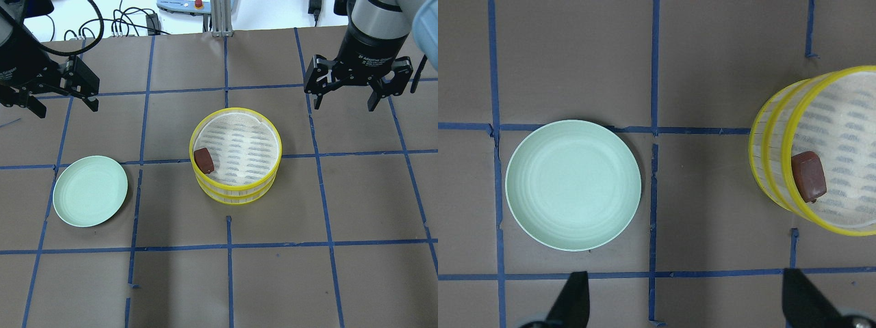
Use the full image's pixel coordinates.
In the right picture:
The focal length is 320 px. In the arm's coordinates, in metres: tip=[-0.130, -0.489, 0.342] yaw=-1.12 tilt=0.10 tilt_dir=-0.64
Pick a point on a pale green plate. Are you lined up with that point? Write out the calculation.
Pale green plate: at (573, 186)
Where the gripper would land: (648, 186)
Error right in the image ≈ -0.119 m
Error up in the image ≈ 0.005 m
Image right, in the arm's axes = (cos(yaw), sin(yaw)) = (cos(-1.12), sin(-1.12)) = (0.436, -0.900)
Image up, in the arm's axes = (-sin(yaw), cos(yaw)) = (0.900, 0.436)
Move = error right × image right + error up × image up = -0.119 × (0.436, -0.900) + 0.005 × (0.900, 0.436) = (-0.047, 0.109) m
Goal = tip + move = (-0.130, -0.489) + (-0.047, 0.109) = (-0.177, -0.380) m
Distance to move = √((-0.047)² + 0.109²) = 0.119 m
Lined up (within 0.02 m)? 0.119 ≥ 0.02, so no
